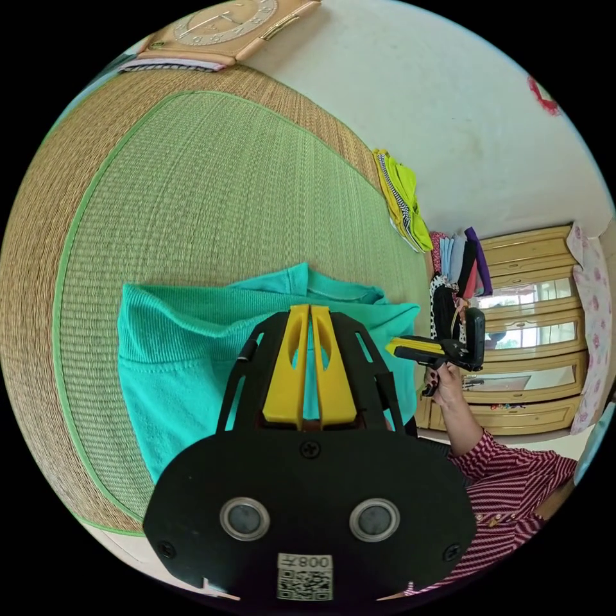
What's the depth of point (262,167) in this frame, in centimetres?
about 22 centimetres
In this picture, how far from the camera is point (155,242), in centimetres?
about 13 centimetres
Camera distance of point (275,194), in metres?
about 0.23 metres
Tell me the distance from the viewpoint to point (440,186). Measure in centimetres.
about 65 centimetres
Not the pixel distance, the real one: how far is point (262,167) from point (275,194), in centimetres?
about 5 centimetres
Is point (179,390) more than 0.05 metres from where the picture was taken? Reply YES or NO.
YES
